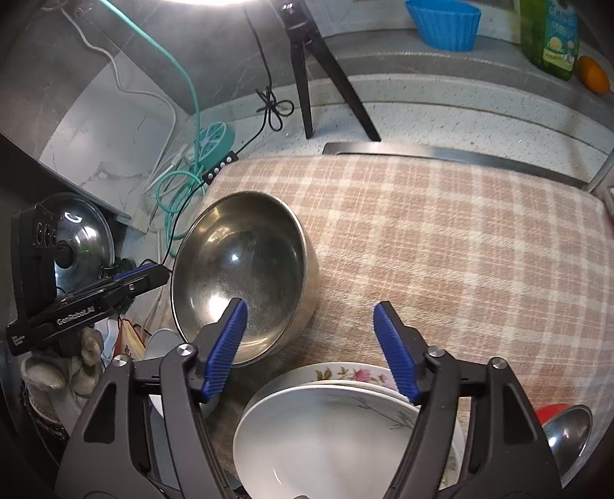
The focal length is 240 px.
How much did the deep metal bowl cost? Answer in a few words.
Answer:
Can't tell from the photo.
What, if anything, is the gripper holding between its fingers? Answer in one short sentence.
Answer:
The gripper isn't holding anything.
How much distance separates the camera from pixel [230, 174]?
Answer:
about 332 millimetres
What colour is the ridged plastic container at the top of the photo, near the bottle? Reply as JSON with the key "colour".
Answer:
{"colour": "blue"}
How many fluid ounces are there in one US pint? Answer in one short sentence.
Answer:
There are 16 US fluid ounces in one US pint.
